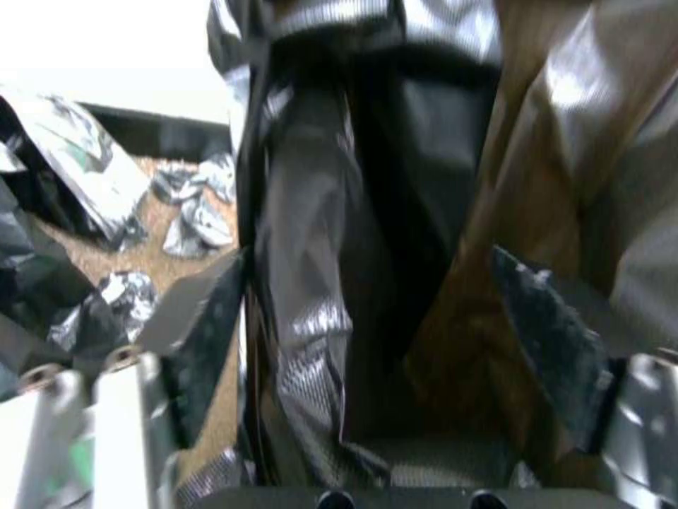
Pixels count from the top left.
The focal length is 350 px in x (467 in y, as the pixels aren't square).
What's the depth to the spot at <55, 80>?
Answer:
0.364 metres
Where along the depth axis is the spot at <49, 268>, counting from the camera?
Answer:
0.263 metres
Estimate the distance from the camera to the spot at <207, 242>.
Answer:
0.395 metres
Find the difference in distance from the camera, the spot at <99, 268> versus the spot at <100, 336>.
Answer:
0.055 metres
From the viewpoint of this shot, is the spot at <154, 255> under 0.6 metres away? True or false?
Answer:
true
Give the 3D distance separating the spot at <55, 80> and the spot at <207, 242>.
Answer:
0.200 metres
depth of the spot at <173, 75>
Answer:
0.384 metres
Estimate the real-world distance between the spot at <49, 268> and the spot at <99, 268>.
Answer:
0.071 metres
